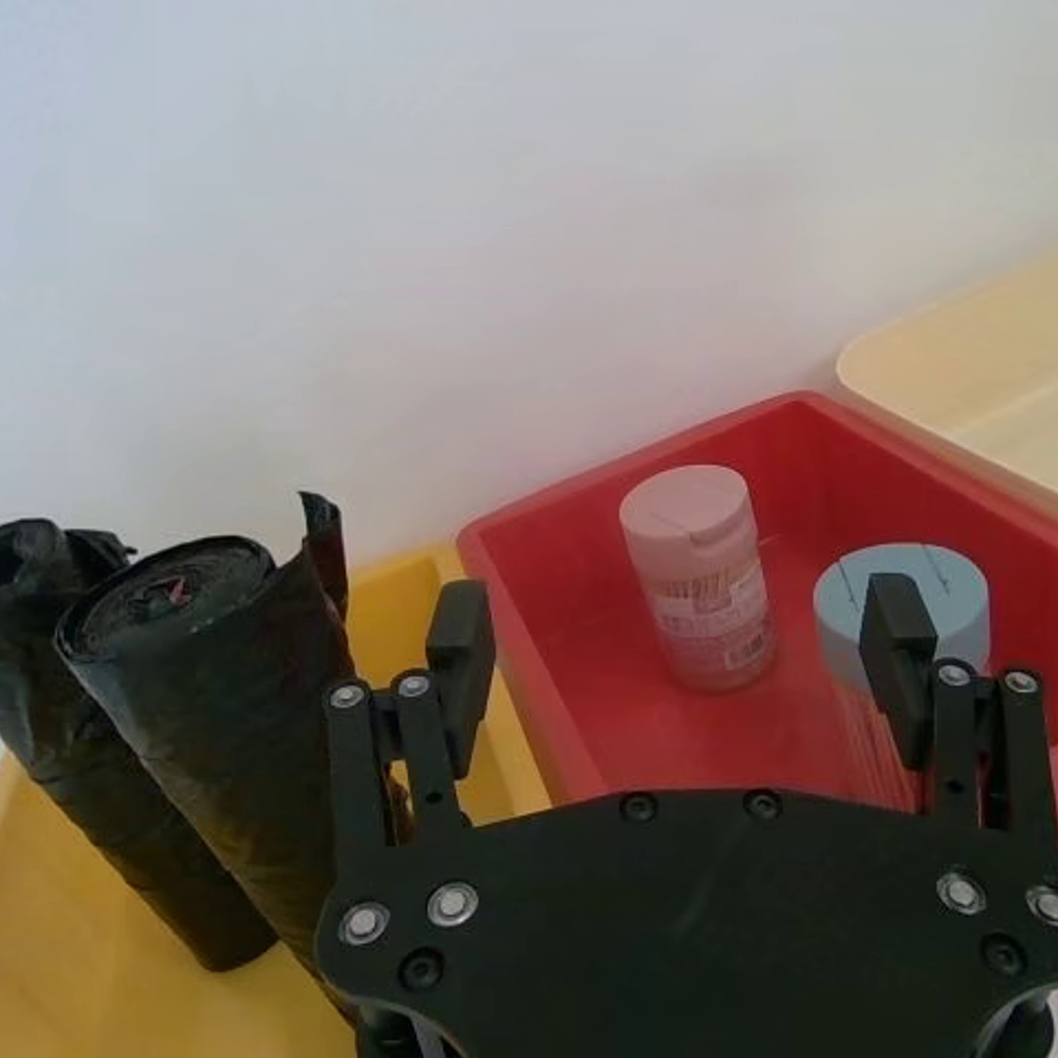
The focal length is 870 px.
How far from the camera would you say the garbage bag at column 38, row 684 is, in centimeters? 23.4 cm
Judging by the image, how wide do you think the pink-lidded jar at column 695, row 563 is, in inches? 1.9 in
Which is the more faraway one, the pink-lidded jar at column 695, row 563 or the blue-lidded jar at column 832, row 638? the pink-lidded jar
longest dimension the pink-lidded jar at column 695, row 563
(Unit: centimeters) 9.5 cm
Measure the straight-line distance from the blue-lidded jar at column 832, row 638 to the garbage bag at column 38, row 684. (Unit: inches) 8.8 in
